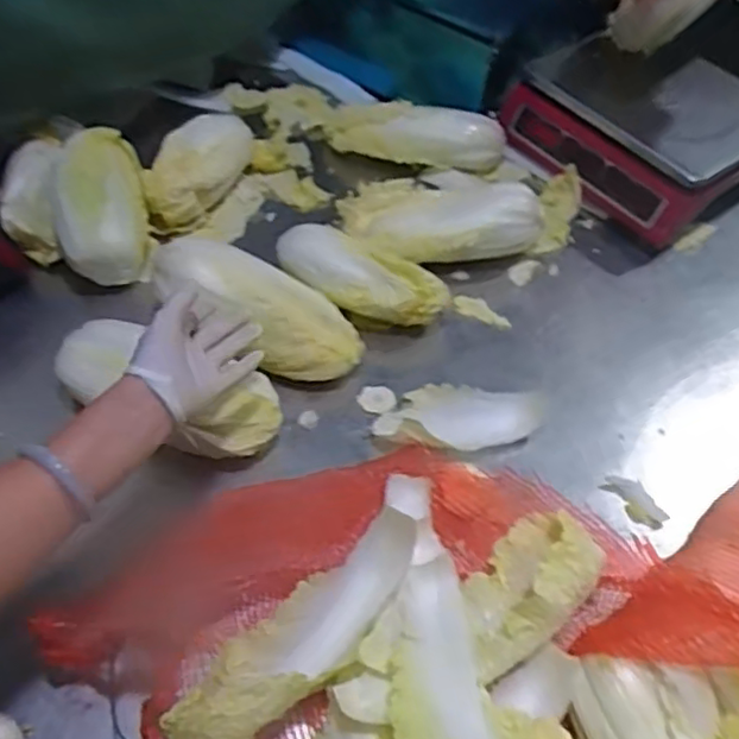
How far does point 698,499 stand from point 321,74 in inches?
33.33

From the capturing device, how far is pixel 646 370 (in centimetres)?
83.9

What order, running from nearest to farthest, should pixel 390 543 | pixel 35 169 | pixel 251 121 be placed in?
1. pixel 390 543
2. pixel 35 169
3. pixel 251 121

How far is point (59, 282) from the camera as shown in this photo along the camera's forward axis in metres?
0.89

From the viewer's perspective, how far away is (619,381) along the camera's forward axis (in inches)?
32.54

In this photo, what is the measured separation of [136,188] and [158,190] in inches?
1.07

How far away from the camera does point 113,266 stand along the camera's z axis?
0.85 metres

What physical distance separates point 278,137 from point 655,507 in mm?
683

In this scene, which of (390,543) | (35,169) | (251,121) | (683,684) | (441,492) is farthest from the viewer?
(251,121)

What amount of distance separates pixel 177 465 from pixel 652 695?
0.47m

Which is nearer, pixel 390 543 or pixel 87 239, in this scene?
pixel 390 543

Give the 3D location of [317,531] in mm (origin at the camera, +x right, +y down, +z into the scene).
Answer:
(-47, 147, 686)

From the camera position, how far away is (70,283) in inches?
34.89

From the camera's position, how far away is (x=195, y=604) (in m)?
0.64

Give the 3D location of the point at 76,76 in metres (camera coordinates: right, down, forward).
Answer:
(-0.346, -0.346, 0.897)

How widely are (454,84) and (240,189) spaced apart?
1.306 ft

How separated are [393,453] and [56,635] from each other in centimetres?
33.3

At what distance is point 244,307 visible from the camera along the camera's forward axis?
2.544 feet

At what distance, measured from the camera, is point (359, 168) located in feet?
3.37

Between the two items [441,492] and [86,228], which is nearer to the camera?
[441,492]

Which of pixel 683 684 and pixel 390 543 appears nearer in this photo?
pixel 683 684

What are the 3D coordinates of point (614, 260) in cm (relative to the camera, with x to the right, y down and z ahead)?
(30.8, -13.7, 95.2)

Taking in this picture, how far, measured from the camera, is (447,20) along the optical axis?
1.12 meters
